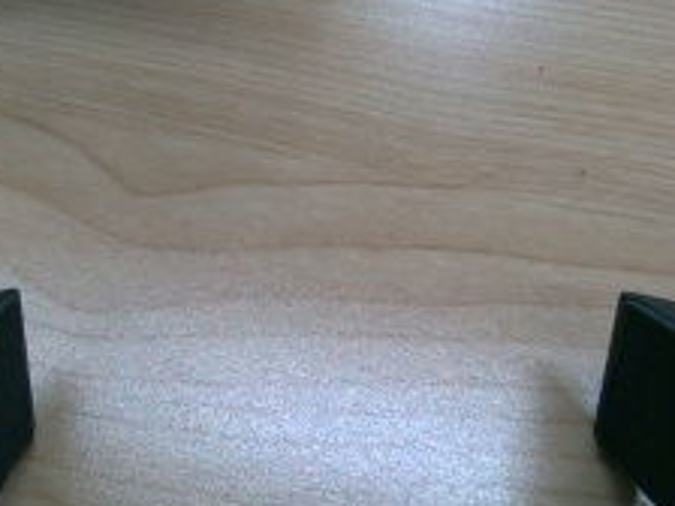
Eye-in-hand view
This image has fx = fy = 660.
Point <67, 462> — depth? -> About 10.3 centimetres
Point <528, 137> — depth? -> About 15.3 centimetres
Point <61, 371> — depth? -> About 11.2 centimetres
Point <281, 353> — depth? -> About 11.9 centimetres
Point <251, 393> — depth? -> About 11.4 centimetres
